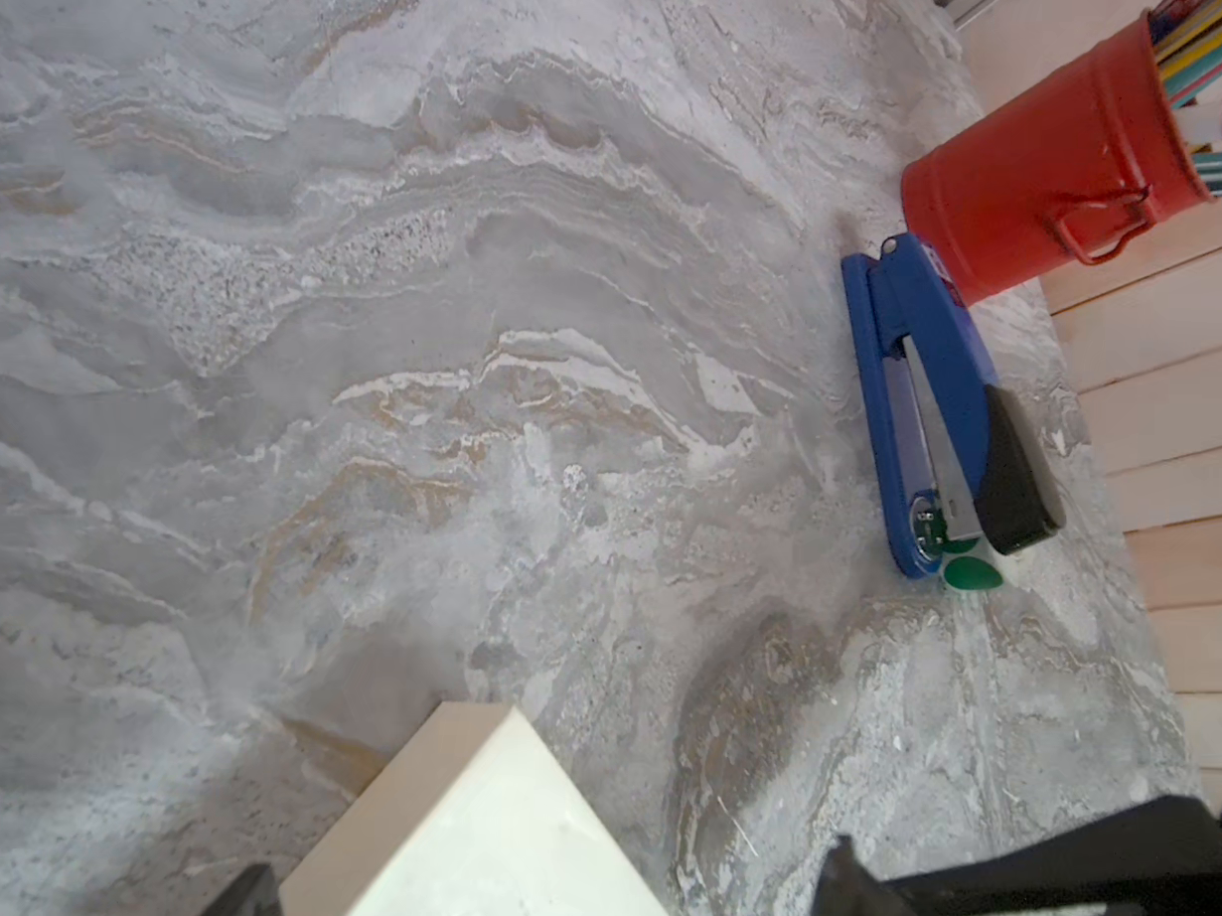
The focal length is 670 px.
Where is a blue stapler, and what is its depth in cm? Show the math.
Location: (966, 480)
Edge pixels: (891, 238), (978, 535)
Span in the image = √((978 - 891)² + (535 - 238)²) = 309 px
Physical span ≈ 13.7 cm
Depth = focal length × physical span / span in the image = 670 × 13.7 / 309 = 29.7 cm
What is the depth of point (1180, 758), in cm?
48.8
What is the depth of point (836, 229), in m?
0.343
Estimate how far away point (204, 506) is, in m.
0.151
